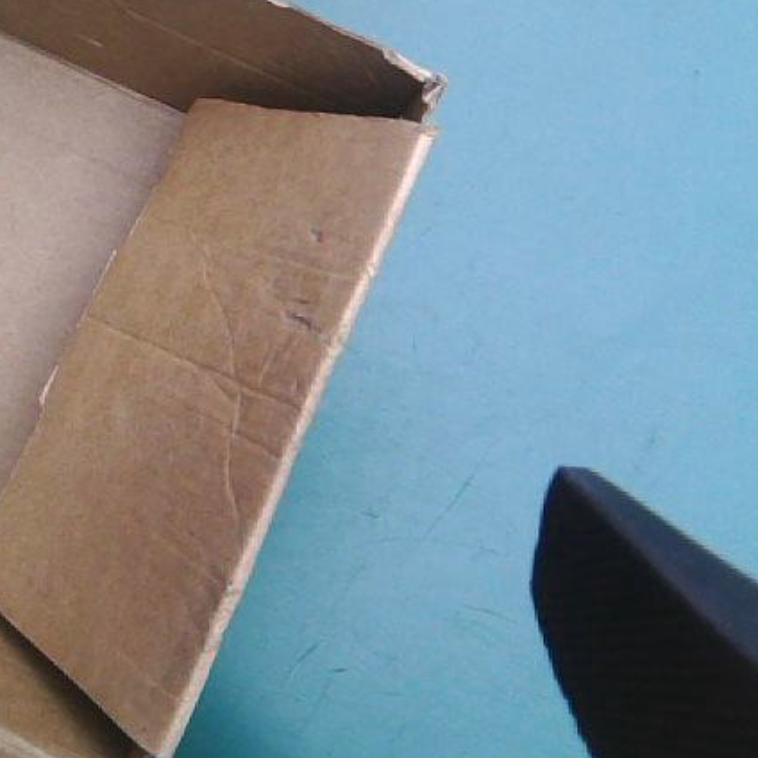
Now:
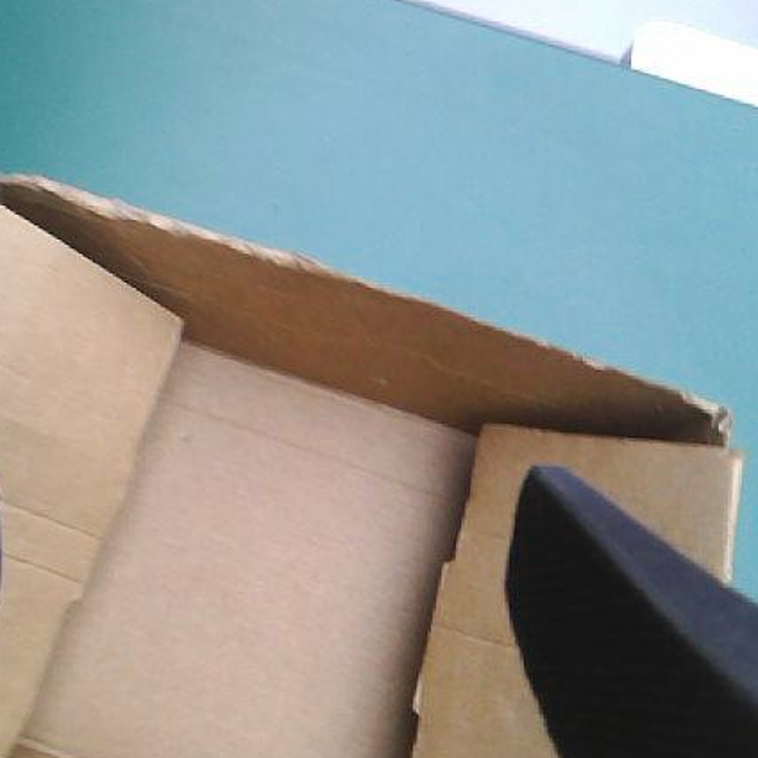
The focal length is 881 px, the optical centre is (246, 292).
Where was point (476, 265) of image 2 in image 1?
out of view
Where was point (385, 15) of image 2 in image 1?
out of view
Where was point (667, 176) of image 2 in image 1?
out of view
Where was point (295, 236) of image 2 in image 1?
out of view
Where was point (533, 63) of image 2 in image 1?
out of view
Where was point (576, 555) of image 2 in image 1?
on the gripper
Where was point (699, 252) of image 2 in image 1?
out of view
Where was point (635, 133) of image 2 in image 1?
out of view
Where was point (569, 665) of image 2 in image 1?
on the gripper
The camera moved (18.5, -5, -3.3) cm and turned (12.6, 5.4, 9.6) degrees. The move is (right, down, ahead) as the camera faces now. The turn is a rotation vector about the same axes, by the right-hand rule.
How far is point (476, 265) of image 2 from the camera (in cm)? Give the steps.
In image 1: out of view, so can't triangulate
Depth by eye ≈ 44.5 cm
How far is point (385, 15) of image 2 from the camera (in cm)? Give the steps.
In image 1: out of view, so can't triangulate
Depth by eye ≈ 48.7 cm
